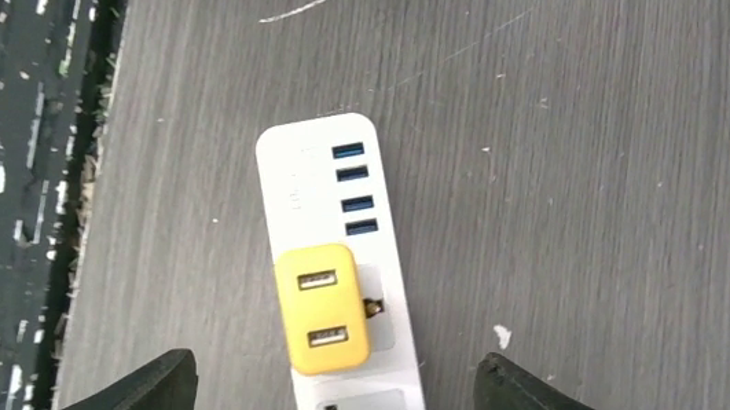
Is the fingertip distance to the white power strip at pixel <318, 156> shorter than 6 in?
(A) Yes
(B) No
A
How far must the jaws travel forward to reach the level of the yellow USB plug at pixel <318, 292>?
(A) 1.5 in
(B) 1.0 in
(C) 2.2 in
A
